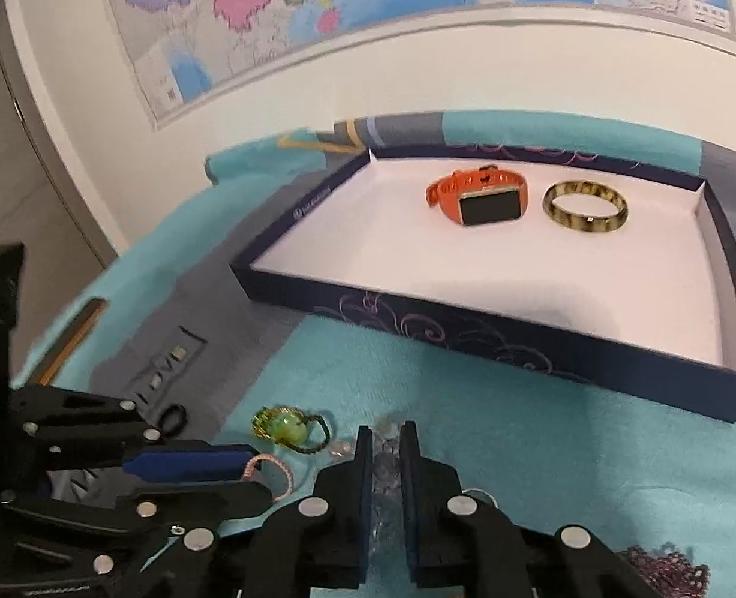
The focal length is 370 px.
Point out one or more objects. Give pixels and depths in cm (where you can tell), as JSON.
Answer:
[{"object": "clear bead bracelet", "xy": [384, 471]}, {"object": "orange smartwatch", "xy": [477, 198], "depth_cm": 22.3}, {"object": "dark blue tray", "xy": [501, 351], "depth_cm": 14.8}, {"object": "mottled bangle", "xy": [585, 207]}]

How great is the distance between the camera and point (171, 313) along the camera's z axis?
27.5 centimetres

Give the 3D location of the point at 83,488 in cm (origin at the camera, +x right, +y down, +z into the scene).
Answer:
(-18.5, 11.2, 15.8)

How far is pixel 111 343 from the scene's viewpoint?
0.905ft

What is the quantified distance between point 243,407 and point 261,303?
0.279ft

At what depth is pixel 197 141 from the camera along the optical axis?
0.60 m

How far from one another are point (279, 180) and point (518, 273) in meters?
0.35

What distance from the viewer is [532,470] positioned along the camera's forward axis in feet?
0.37

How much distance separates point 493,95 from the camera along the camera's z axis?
0.31 m

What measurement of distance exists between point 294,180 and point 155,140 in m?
0.51

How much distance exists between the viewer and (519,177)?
0.24 m

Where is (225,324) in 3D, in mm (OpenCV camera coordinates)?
(-98, 16, 239)

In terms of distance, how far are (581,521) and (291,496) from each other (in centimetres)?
11.3

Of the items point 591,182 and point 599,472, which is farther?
point 591,182

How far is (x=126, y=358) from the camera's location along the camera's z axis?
0.817ft

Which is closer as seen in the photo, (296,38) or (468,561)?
(468,561)

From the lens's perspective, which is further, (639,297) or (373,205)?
(373,205)

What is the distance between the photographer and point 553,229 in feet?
0.70
